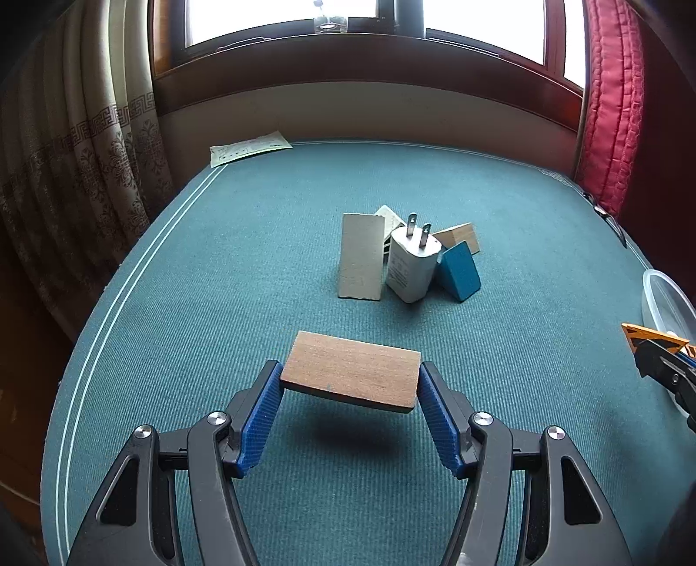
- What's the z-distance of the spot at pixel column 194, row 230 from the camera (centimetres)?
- Roughly 24.7 centimetres
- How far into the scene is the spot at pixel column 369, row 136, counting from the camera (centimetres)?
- Roughly 49.3 centimetres
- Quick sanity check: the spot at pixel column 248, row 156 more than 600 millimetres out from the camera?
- No
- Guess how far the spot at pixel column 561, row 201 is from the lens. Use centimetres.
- Roughly 33.1 centimetres
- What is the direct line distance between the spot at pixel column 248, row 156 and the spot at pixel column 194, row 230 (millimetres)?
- Roughly 232 millimetres
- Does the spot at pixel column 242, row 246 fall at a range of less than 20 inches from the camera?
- Yes
